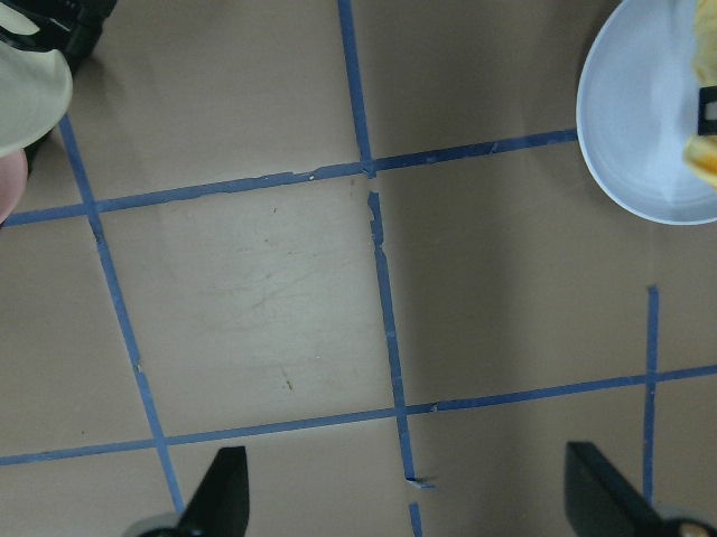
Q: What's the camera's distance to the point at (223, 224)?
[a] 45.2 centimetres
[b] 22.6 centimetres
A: a
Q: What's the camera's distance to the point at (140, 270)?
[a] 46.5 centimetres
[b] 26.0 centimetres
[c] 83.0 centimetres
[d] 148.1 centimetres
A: a
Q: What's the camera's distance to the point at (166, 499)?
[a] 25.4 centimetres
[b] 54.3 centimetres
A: b
